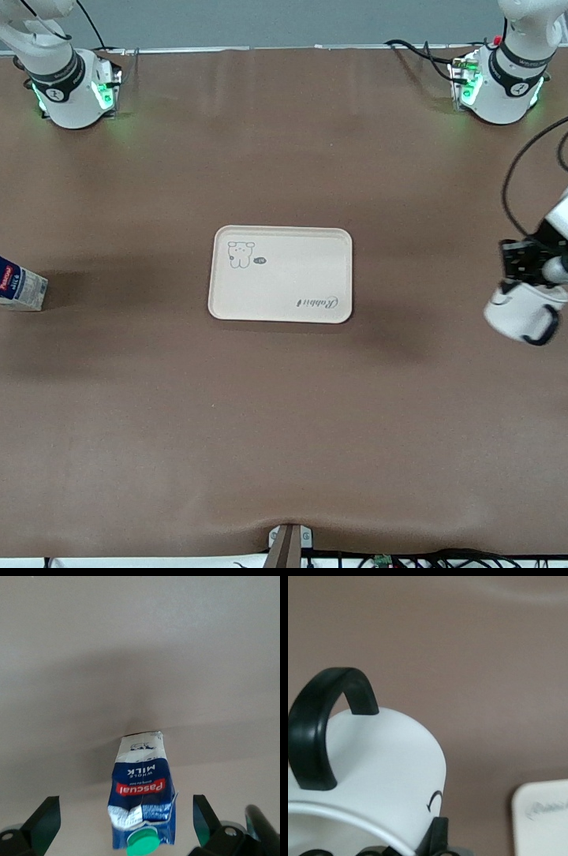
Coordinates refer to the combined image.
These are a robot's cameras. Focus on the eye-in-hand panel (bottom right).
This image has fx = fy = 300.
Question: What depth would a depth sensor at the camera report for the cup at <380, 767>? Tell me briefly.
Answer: 13.9 centimetres or so.

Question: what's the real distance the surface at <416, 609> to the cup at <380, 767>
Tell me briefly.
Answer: ~41.2 centimetres

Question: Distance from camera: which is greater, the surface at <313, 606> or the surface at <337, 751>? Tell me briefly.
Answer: The surface at <313, 606> is further.

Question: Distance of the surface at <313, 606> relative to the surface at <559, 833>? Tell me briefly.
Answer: Close to 53.7 centimetres.

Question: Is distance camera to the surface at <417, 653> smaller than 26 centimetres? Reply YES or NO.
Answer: NO.

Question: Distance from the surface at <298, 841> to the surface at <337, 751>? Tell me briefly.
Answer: ~5.9 centimetres

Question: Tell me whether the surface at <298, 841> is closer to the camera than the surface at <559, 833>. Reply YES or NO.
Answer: YES.

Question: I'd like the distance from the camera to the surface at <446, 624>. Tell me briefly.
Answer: Maybe 50.6 centimetres.

